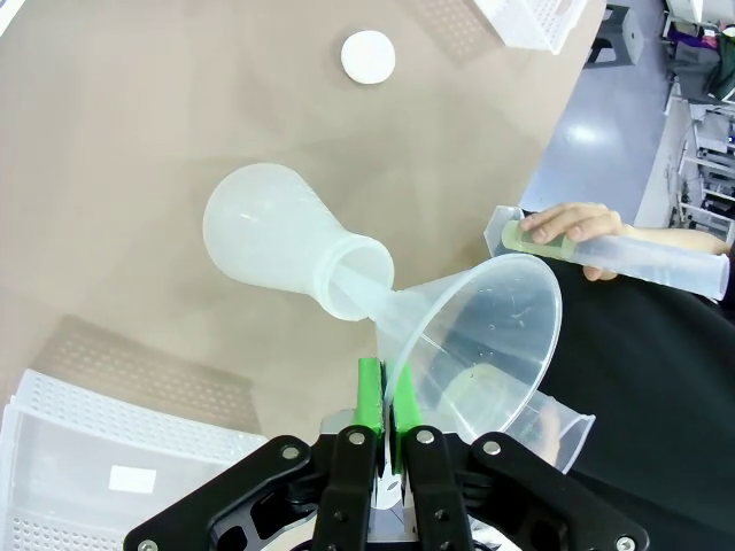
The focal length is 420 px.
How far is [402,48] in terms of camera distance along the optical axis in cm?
37.8

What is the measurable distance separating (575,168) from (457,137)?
2147 mm

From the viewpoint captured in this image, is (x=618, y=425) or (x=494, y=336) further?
(x=618, y=425)

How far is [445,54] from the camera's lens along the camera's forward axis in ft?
1.339

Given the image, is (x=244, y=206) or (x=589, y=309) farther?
(x=589, y=309)

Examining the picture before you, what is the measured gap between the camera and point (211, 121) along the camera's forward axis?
0.304 meters

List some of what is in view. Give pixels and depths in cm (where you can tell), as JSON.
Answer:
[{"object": "small clear plastic beaker", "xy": [556, 431]}, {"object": "funnel", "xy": [484, 333], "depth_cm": 18.0}]

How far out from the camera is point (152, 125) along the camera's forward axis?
278 millimetres

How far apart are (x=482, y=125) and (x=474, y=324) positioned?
36.9 cm

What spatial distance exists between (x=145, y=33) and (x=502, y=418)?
35.1 centimetres

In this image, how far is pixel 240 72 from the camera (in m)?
0.302

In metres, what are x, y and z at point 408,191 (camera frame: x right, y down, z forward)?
(0.042, -0.097, 0.438)

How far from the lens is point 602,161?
7.910 ft

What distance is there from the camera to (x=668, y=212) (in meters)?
3.653

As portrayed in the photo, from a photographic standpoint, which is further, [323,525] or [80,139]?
[80,139]

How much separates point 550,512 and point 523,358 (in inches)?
3.95

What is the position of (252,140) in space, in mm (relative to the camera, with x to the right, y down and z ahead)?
(-99, -119, 329)

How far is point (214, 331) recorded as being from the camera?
1.190 ft
